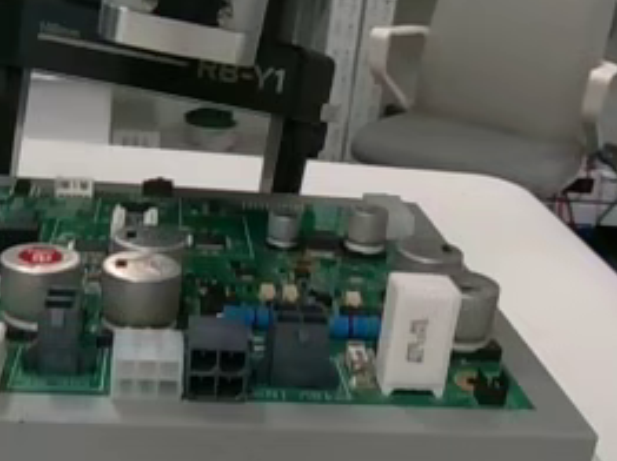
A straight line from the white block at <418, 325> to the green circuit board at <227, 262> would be 8 cm long.
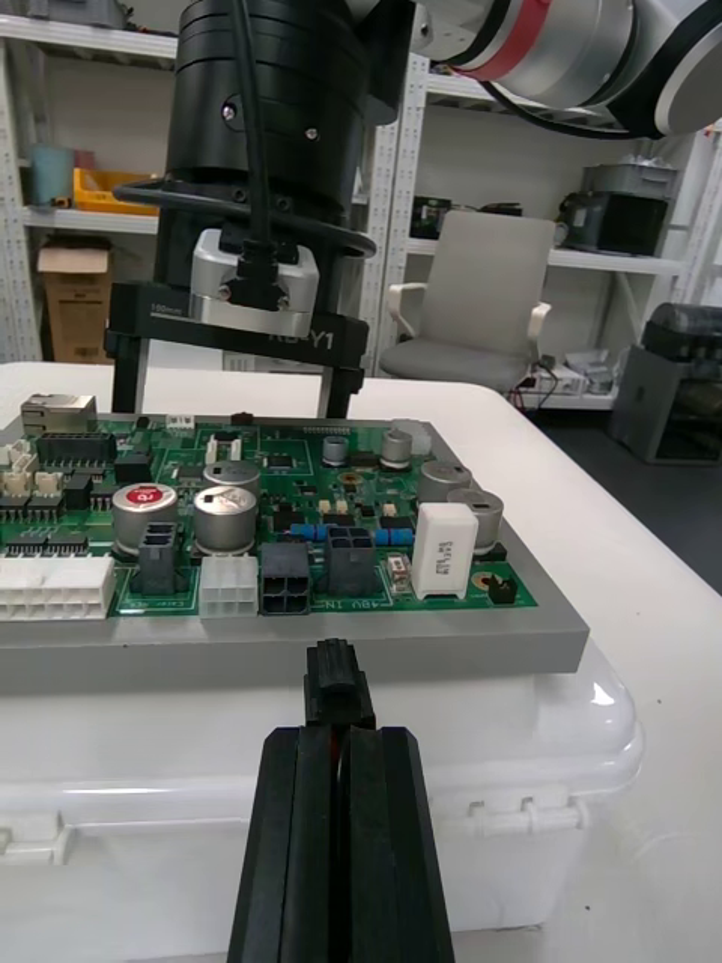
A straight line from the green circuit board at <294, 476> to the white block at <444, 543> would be 8 cm long.
